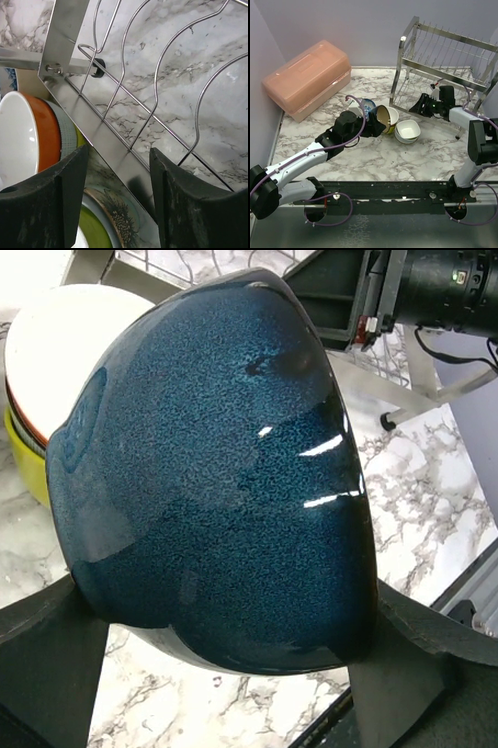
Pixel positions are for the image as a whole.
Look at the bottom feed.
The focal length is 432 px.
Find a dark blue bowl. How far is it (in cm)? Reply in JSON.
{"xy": [221, 464], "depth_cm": 8.5}
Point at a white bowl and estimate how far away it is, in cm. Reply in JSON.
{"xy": [56, 349], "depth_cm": 23.8}
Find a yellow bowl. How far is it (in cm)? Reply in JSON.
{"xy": [23, 460], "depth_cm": 22.8}
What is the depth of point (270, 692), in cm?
36.1
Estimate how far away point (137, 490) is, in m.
0.09
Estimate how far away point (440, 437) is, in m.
0.61
